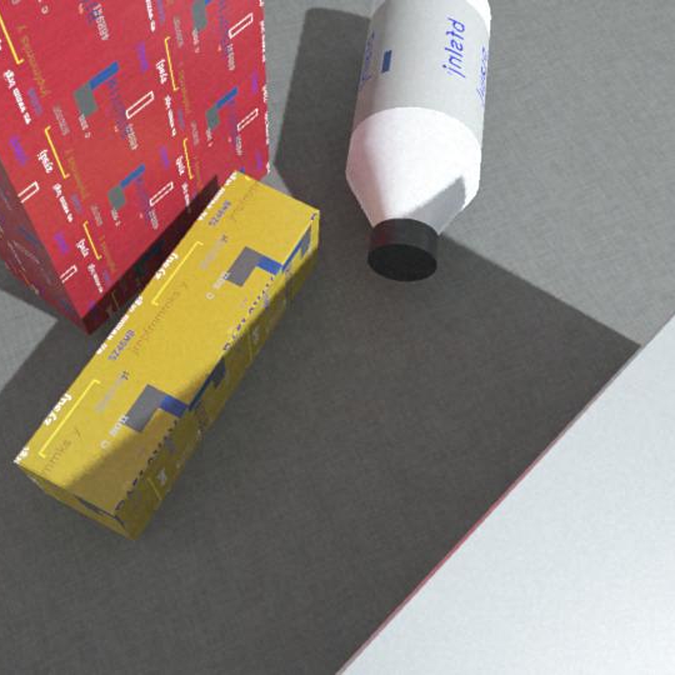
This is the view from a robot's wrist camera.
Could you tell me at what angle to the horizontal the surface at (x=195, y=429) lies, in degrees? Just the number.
90
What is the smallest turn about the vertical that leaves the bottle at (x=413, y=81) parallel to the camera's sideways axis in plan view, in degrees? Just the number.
82
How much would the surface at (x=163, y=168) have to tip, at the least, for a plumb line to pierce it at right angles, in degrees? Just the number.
90
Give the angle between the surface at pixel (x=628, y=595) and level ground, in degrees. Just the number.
0
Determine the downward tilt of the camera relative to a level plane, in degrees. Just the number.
64
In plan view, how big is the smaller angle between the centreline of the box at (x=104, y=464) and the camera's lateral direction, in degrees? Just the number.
62
